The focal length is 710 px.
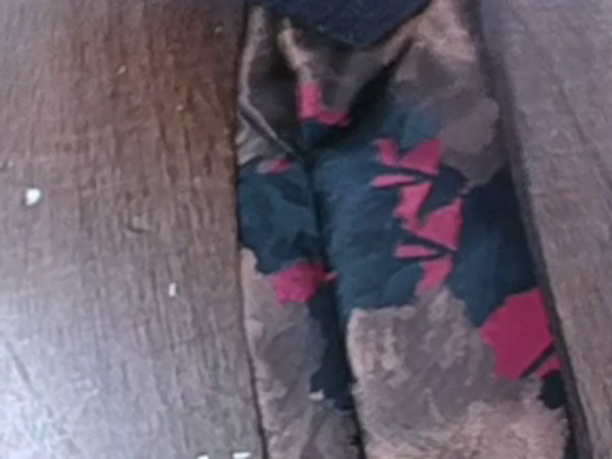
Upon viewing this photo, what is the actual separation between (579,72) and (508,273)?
46 mm

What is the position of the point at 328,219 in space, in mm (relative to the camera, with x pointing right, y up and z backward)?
(4, 2, -115)

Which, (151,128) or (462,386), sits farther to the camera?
(151,128)

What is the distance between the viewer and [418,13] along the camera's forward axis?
130 mm

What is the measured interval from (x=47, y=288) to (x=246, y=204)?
0.037 metres

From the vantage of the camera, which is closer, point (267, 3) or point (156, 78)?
point (267, 3)

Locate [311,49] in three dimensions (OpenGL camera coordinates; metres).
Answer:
(0.000, 0.032, -0.126)

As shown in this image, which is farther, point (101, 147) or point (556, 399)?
point (101, 147)

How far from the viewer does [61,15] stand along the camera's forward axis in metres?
0.137

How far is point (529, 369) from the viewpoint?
10.6cm

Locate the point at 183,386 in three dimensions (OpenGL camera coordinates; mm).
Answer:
(-20, -24, -109)

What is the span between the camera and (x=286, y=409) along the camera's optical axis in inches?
4.18

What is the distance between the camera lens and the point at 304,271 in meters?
0.113

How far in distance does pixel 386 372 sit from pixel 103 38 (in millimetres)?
84

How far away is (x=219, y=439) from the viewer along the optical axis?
106mm

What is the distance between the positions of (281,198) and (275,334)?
2.3 cm

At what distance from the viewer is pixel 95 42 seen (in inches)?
5.28

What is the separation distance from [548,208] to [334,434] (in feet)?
0.175

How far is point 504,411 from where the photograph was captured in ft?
0.339

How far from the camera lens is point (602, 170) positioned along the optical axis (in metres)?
0.121

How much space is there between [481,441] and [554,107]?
6.4cm
